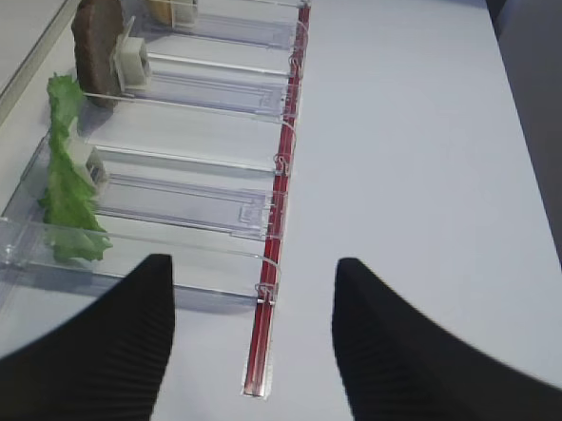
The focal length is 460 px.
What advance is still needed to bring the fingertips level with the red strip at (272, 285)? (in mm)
154mm.
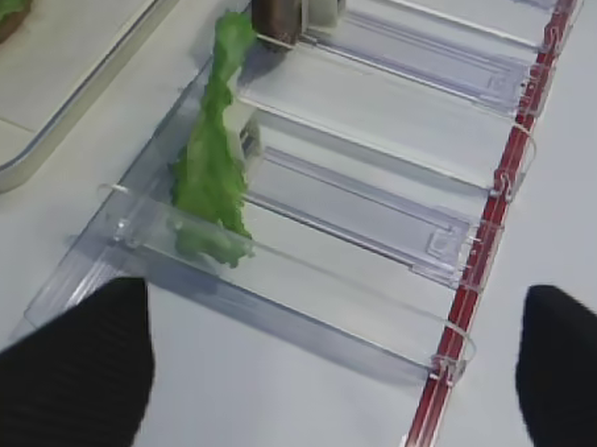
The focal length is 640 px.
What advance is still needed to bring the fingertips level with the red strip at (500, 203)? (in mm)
212mm.
